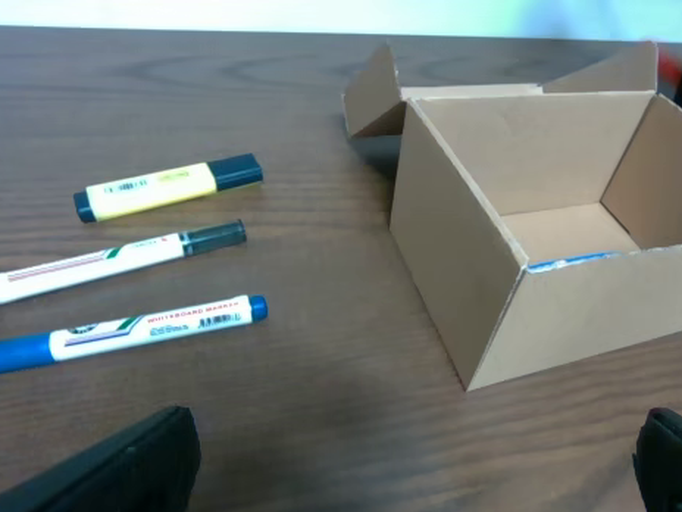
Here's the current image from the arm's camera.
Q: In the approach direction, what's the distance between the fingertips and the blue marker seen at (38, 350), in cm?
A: 11.1
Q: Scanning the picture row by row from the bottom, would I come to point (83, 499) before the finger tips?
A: yes
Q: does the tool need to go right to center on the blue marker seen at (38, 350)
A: no
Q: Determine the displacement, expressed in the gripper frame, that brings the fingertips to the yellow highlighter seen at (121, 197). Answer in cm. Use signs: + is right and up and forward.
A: (-18.5, -2.1, 21.8)
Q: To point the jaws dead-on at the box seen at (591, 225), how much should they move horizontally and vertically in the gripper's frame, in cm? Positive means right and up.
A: (14.1, -6.6)
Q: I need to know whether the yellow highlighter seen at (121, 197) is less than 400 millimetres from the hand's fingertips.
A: yes
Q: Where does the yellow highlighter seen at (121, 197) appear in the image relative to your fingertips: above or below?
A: above
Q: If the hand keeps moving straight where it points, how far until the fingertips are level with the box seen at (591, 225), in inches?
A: 11.1
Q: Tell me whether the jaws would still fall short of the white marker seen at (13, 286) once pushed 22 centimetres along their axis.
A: no
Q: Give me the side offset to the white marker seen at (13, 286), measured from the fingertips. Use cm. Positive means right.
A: -20.8
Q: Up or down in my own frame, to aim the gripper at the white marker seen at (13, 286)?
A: down
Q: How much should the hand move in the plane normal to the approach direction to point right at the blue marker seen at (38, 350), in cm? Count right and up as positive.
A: (-17.7, -6.2)
